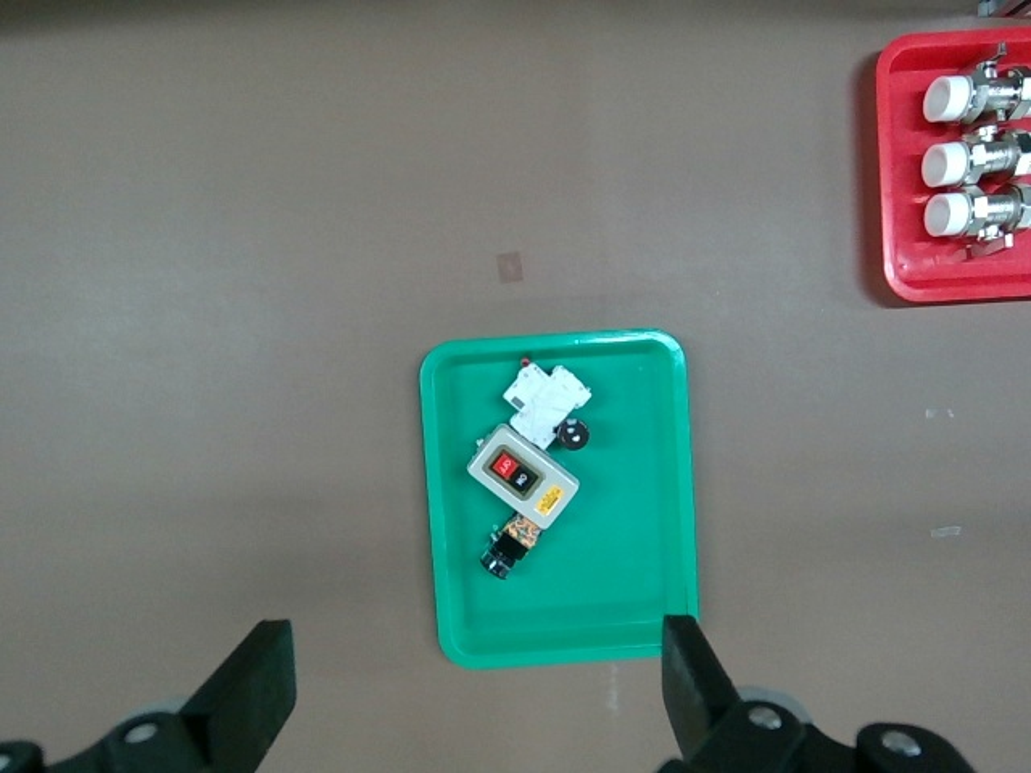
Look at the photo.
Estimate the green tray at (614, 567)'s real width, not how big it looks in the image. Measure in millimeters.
262 mm.
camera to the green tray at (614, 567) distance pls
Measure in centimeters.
65.0 cm.
